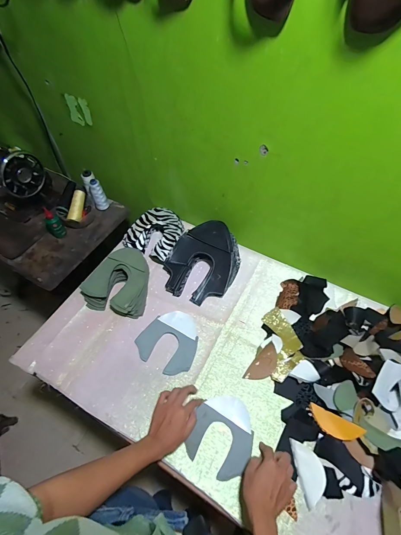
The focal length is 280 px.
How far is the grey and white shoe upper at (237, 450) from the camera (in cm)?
60.1
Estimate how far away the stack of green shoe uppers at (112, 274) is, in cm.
77.9
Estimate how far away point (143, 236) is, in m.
0.836
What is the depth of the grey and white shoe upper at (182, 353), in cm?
70.8
